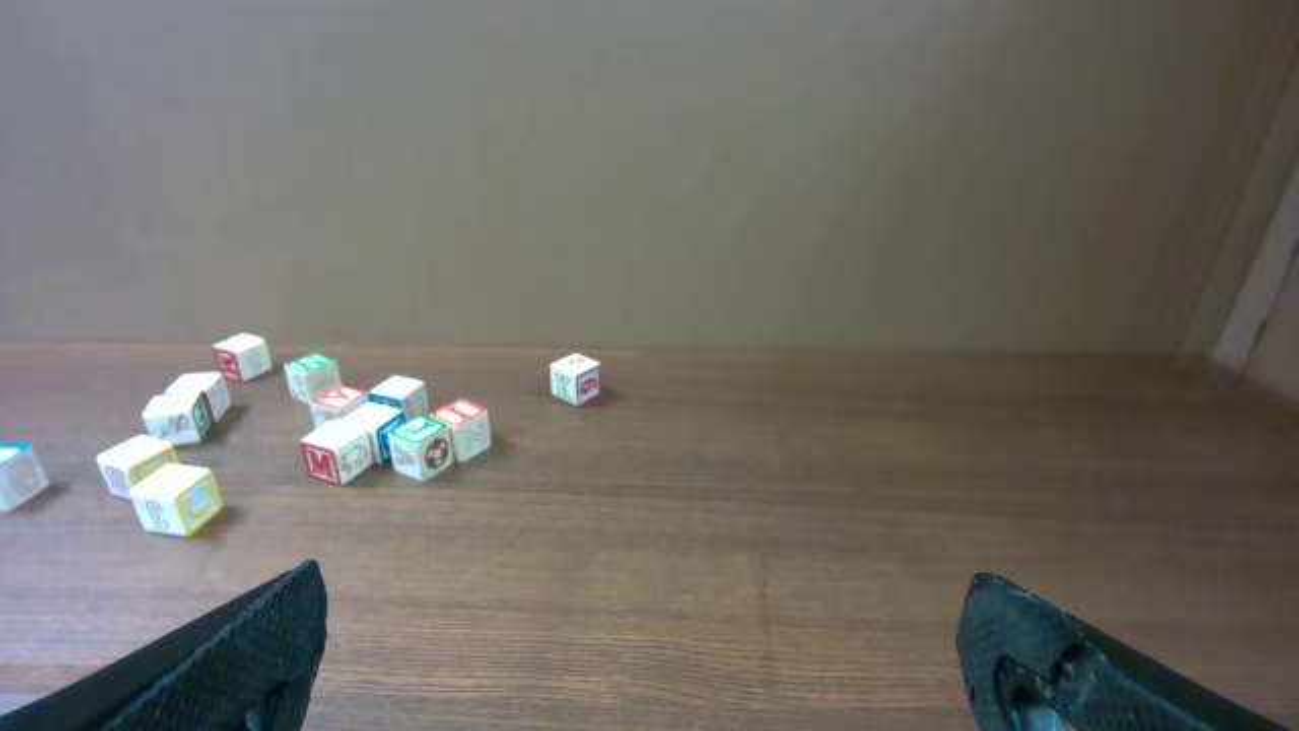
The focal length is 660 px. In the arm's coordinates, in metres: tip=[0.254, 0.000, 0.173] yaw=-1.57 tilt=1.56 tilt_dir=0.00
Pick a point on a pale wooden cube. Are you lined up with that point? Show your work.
Pale wooden cube: at (177, 504)
Going straight down, the gripper lands: below the image
Error right in the image ~ -0.267 m
Error up in the image ~ 0.232 m
Image right, in the arm's axes = (cos(yaw), sin(yaw)) = (cos(-1.57), sin(-1.57)) = (0.001, -1.000)
Image up, in the arm's axes = (-sin(yaw), cos(yaw)) = (1.000, 0.001)
Move = error right * image right + error up * image up = -0.267 * (0.001, -1.000) + 0.232 * (1.000, 0.001) = (0.232, 0.267) m
New position = tip + move = (0.254, 0.000) + (0.232, 0.267) = (0.486, 0.267) m
Length of the move = sqrt(0.232**2 + 0.267**2) = 0.354 m
Lined up (within 0.02 m)? 0.354 >= 0.02, so no
